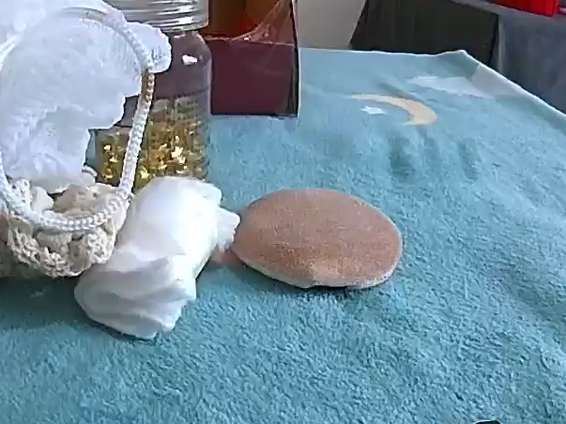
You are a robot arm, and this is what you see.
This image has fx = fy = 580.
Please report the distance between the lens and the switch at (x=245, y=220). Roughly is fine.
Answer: Switch not found
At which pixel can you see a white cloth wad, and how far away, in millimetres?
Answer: (x=161, y=255), 142 mm
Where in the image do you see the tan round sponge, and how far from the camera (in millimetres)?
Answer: (x=316, y=238), 168 mm
